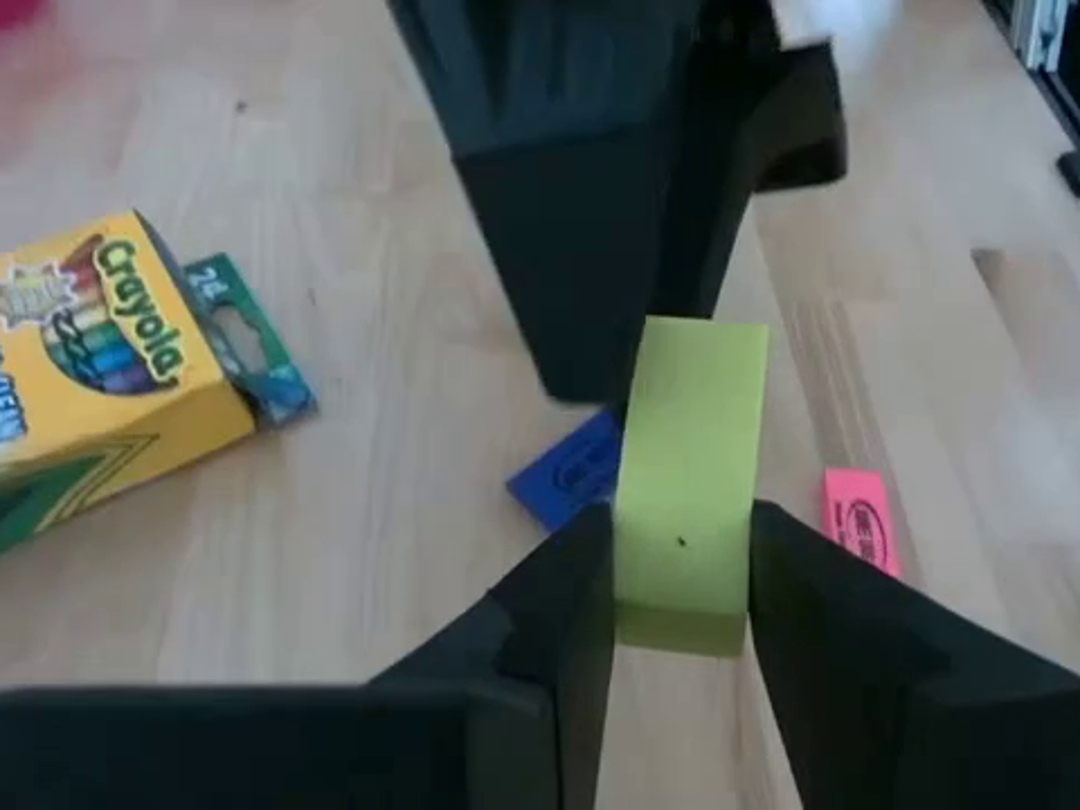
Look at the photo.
- Does the pink eraser at x=858, y=502 fail to be farther from the camera than the small green eraser at x=696, y=390?
= no
- Told to pick the object farther right in the photo, which should the robot choose: the blue eraser at x=572, y=473 or the pink eraser at x=858, y=502?
= the pink eraser
- To approach the blue eraser at x=572, y=473 from the side away from the pink eraser at x=858, y=502, do I come in from the right or left, in the camera view?
= left
- Pulled directly away from the camera, would the small green eraser at x=696, y=390 lead the way ahead of the pink eraser at x=858, y=502?
= no
- To put the green-yellow crayon box at x=73, y=383 at the image centre by turning the camera, should the camera turn right or left?
= left
